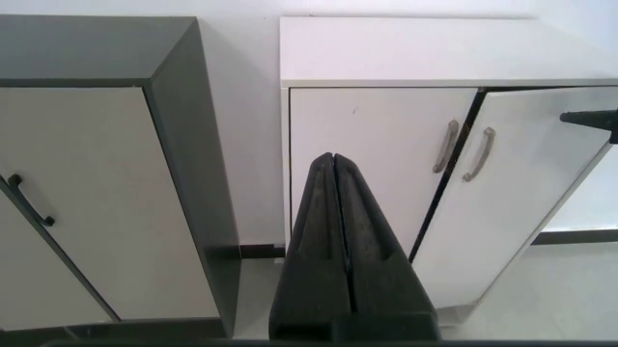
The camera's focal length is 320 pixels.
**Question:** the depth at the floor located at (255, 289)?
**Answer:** 119.6 centimeters

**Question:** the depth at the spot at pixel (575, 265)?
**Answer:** 129.4 centimeters

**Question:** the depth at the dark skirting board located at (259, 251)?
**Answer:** 125.2 centimeters

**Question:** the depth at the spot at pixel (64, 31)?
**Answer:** 58.5 centimeters

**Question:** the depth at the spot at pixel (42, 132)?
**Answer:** 48.1 centimeters

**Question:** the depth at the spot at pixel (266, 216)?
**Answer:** 113.1 centimeters

